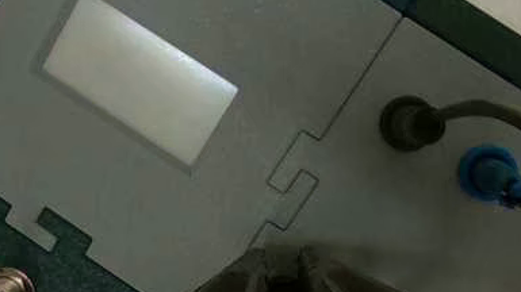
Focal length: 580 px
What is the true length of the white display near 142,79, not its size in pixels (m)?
0.05 metres
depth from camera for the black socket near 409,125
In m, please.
0.14 metres
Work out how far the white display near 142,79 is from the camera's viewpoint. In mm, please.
152 millimetres
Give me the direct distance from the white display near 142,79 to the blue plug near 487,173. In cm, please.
9 centimetres
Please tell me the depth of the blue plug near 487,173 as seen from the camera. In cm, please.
14 centimetres
